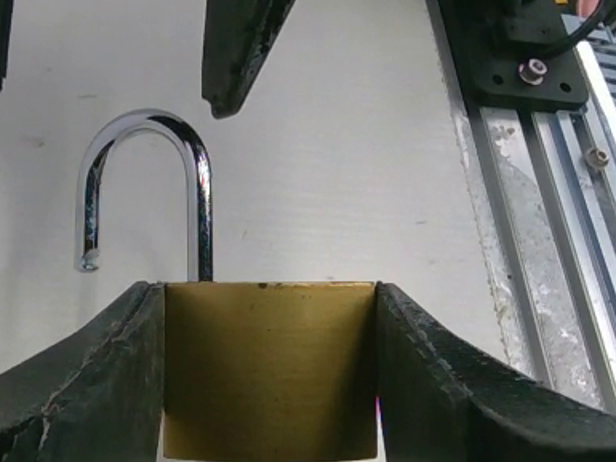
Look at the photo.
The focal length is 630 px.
What's the distance from my viewpoint to the slotted aluminium rail? Answer in a sentence. If something is missing from the image, reply 'can't see it'.
=> The camera sees the slotted aluminium rail at a depth of 309 mm.
how far is pixel x=95, y=109 from the chrome shackle located at x=146, y=176 in real life
Answer in a sentence. If something is missing from the image, reply 'can't see it'.
=> In the real scene, the chrome shackle located at x=146, y=176 and pixel x=95, y=109 are separated by 37 mm, point to point.
